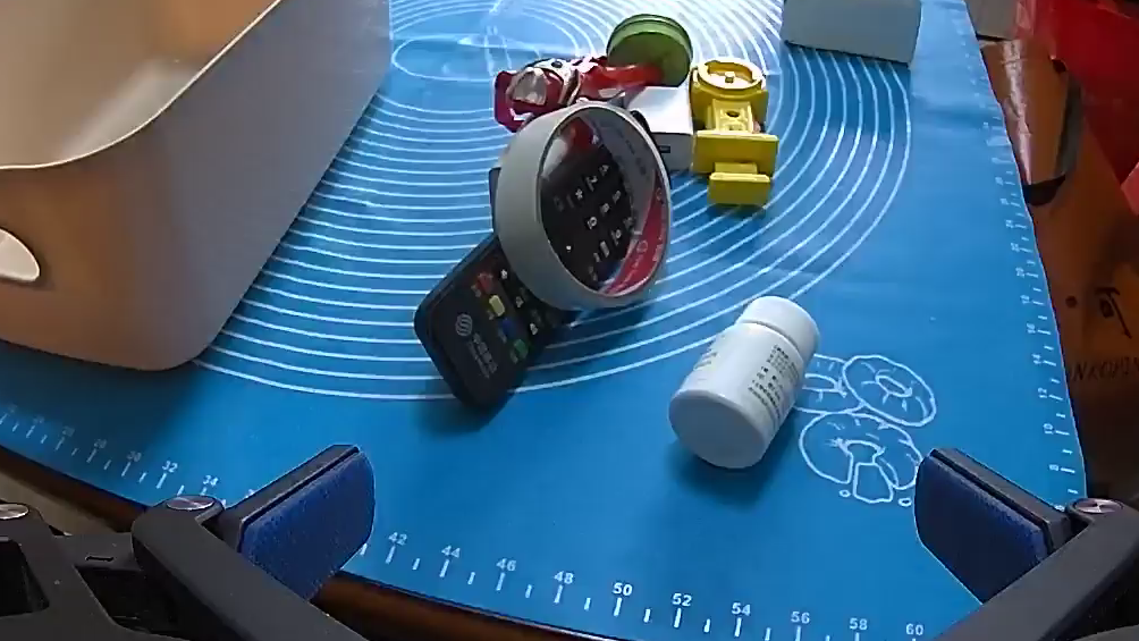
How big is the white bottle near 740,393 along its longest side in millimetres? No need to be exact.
67
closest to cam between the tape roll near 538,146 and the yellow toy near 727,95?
tape roll
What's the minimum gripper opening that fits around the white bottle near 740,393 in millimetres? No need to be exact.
36
